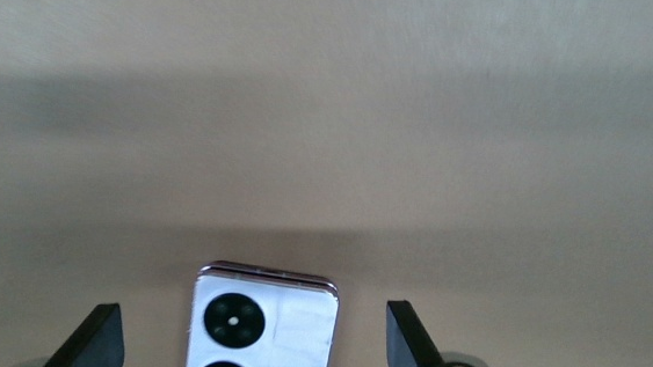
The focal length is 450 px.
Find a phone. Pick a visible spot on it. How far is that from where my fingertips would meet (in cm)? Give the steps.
Where the fingertips would meet: at (255, 309), depth ~ 16.4 cm
Phone: at (260, 359), depth ~ 22.6 cm
Forward = object depth - fingertip depth = 22.6 - 16.4 = 6.2 cm
Right of the fingertips ~ -0.1 cm
Down from the fingertips ~ 4.8 cm
Total distance = sqrt(forward**2 + right**2 + down**2) = sqrt(6.2**2 + (-0.1)**2 + 4.8**2) = 7.8 cm
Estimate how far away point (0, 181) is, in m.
0.23
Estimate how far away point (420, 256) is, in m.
0.23
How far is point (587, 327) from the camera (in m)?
0.23
